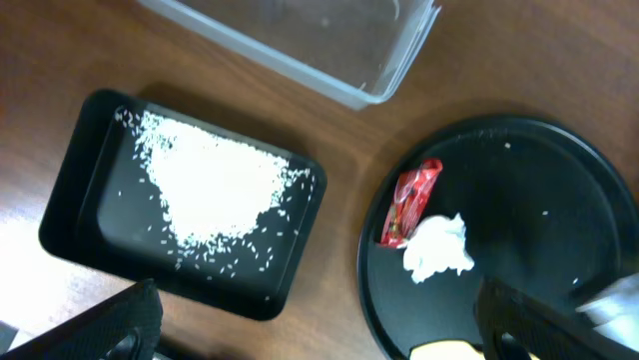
(1) To place a caption next to the red snack wrapper inside the gap between the red snack wrapper and the gripper, should it sit to the right or left of the red snack wrapper?
Solution: left
(2) Suppose the red snack wrapper were carried across to the other side of the gripper. Would the gripper then be to the left of it, as the camera sees it?
Solution: no
(3) The black tray at 103,221 should sit in the middle of the final image. Adding canvas is not allowed, only trimming: which side, right or left?
Solution: right
